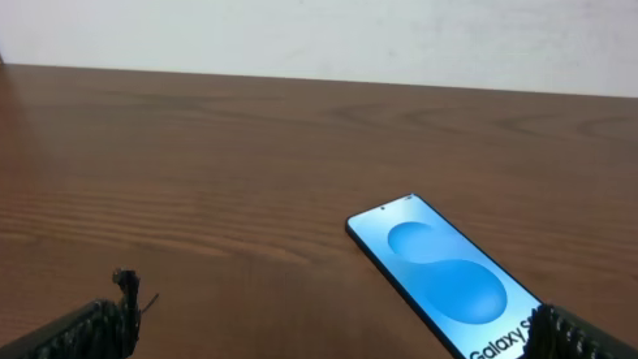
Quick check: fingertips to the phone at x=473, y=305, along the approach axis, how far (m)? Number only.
0.140
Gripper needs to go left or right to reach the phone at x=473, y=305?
right
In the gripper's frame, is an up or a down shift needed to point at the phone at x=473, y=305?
down
